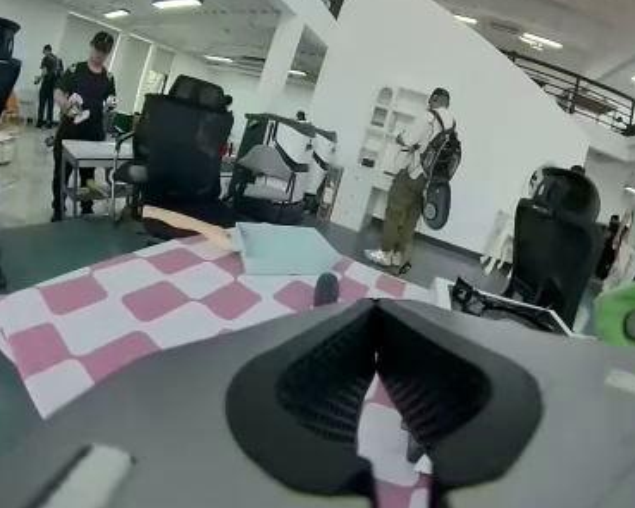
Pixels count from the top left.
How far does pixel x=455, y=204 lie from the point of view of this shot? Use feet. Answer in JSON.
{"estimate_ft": 9.4}

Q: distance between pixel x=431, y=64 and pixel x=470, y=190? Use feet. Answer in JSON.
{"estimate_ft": 5.6}

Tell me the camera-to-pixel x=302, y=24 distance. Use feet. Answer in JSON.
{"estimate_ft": 7.9}

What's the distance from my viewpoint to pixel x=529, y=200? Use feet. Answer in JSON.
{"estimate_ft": 2.6}

